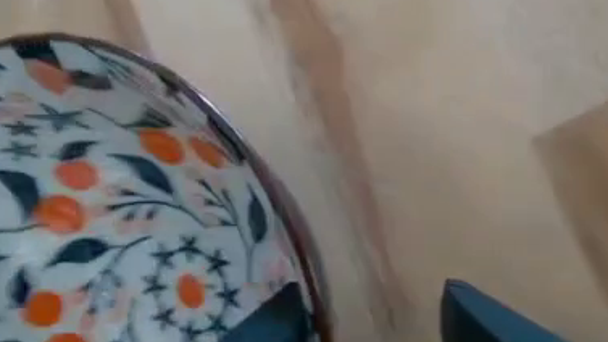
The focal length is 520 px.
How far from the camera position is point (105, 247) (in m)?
0.135

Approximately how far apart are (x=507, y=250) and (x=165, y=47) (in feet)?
0.388

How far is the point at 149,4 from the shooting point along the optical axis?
17.2 centimetres

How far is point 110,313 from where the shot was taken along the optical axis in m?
0.135

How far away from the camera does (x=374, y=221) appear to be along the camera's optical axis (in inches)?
5.16

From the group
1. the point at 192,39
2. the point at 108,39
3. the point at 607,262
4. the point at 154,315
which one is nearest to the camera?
the point at 607,262

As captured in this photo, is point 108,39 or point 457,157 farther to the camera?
point 108,39

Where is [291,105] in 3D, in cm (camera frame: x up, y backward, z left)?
(1.7, -14.4, 0.3)

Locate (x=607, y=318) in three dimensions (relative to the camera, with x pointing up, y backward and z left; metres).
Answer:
(-0.030, -0.103, -0.063)

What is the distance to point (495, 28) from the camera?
11.4 cm

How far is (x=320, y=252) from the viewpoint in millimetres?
140

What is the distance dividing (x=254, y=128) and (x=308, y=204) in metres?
0.028

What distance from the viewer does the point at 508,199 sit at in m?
0.113

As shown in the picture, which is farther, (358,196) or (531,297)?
(358,196)

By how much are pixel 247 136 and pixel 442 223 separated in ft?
0.202

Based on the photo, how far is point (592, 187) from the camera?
104 mm

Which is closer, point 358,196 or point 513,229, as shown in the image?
point 513,229

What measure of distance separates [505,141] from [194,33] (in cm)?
9.7

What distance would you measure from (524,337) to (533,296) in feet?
0.131

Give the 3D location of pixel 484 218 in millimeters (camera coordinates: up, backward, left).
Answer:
(-11, -116, -41)

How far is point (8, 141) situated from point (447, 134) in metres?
0.104

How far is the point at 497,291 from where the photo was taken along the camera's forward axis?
0.377 ft

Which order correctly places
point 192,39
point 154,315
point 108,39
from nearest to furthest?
1. point 154,315
2. point 192,39
3. point 108,39
